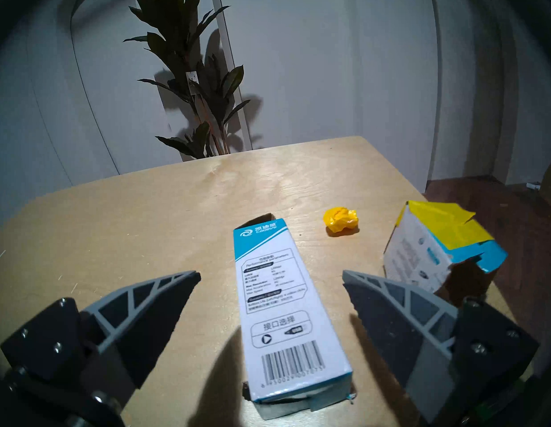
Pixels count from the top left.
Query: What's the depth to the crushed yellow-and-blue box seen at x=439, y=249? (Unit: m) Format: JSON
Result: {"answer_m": 0.106}
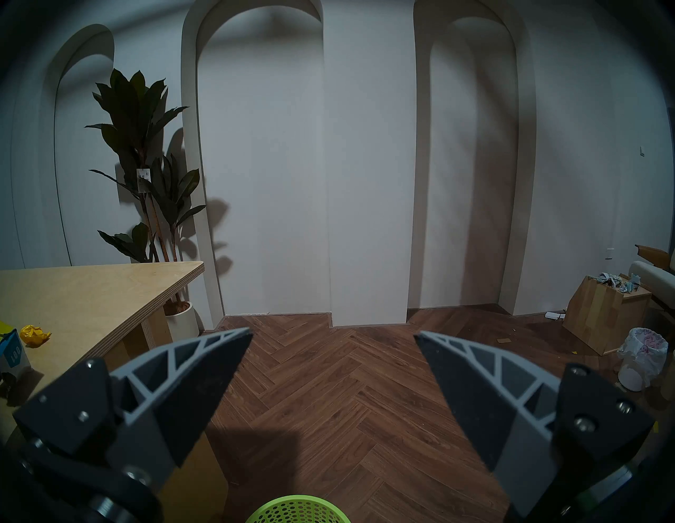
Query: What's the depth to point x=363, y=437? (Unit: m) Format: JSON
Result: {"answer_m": 0.899}
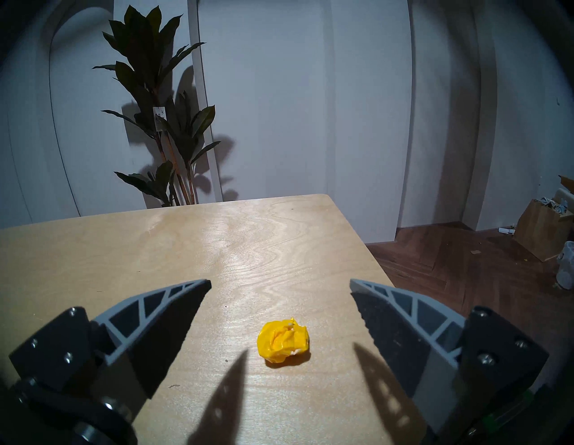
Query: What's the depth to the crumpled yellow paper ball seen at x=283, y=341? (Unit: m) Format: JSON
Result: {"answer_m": 0.138}
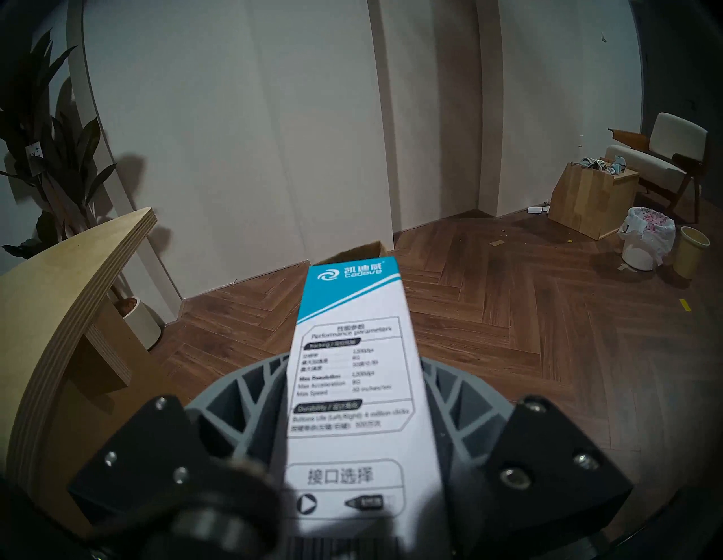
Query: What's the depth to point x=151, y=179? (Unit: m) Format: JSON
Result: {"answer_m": 1.206}
